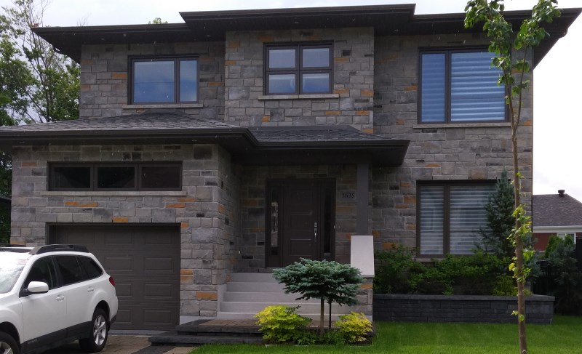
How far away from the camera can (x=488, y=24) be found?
21.2 ft

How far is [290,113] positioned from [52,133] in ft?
16.5

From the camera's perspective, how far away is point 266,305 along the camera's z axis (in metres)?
12.0

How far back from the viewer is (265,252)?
14000mm

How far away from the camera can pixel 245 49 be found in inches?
570

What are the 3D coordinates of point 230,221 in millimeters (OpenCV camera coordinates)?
(-1187, 877, 13102)

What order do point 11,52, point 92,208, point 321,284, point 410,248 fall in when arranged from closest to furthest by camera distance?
point 321,284, point 92,208, point 410,248, point 11,52

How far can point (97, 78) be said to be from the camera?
15.3 meters

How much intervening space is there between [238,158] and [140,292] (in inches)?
126

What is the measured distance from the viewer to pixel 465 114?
14617 millimetres

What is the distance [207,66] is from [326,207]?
4.24m

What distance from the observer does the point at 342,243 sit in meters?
13.8

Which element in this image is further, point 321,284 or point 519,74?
point 519,74

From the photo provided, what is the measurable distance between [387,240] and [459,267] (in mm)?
1649

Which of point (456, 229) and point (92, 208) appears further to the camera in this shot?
point (456, 229)

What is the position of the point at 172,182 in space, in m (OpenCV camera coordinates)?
(-2.16, 0.09, 12.04)

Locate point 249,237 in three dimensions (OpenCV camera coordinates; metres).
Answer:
(-0.89, 1.28, 14.07)

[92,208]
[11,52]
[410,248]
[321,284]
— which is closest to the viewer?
[321,284]

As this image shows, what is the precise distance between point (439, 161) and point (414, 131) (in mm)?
856

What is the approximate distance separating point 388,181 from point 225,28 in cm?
487

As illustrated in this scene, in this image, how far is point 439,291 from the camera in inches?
537

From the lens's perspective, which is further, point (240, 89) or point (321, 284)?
point (240, 89)

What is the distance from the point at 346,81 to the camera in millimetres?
14164
